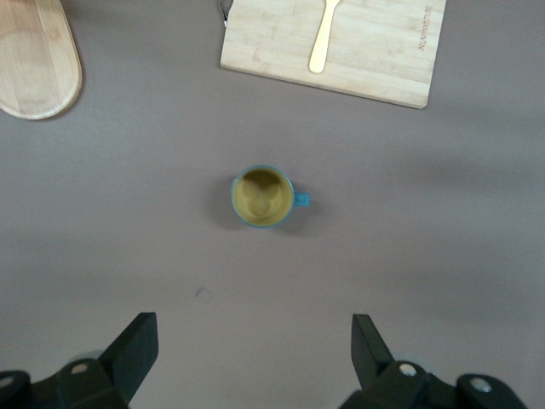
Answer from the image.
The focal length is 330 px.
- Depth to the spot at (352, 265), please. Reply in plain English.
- Along the camera's viewing axis, the spot at (352, 265) is 54.2 cm out.
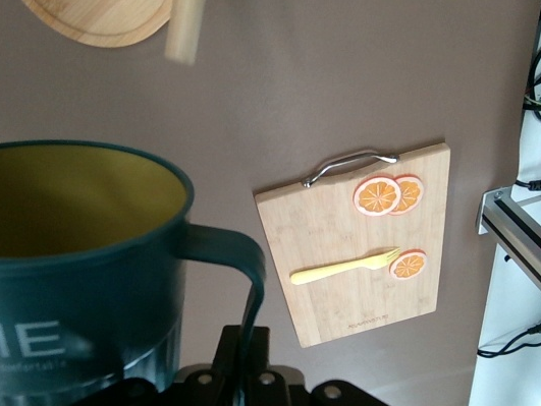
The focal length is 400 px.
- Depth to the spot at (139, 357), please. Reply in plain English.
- Along the camera's viewing axis, the spot at (139, 357) is 11.4 cm out.
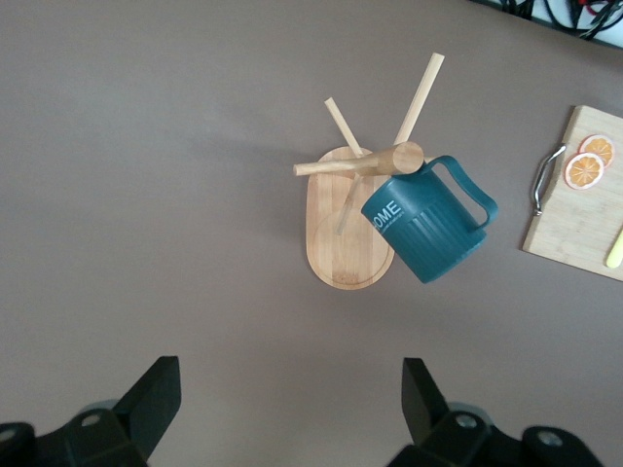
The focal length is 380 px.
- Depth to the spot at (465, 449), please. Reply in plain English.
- Along the camera's viewing axis, the spot at (465, 449) is 9.5 cm out.
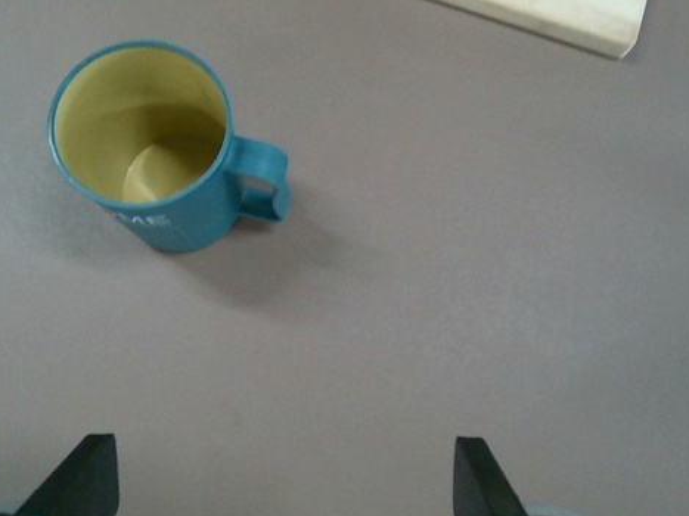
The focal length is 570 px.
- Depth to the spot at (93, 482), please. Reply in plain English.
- Along the camera's viewing axis, the spot at (93, 482) is 13.6 cm out.
